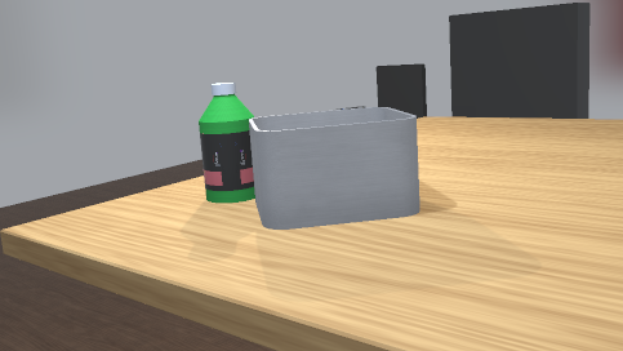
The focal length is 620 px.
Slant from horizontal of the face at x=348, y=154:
90 degrees
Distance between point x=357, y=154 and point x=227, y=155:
185 mm
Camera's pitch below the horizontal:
12 degrees
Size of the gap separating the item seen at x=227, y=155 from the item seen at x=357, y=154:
10 mm
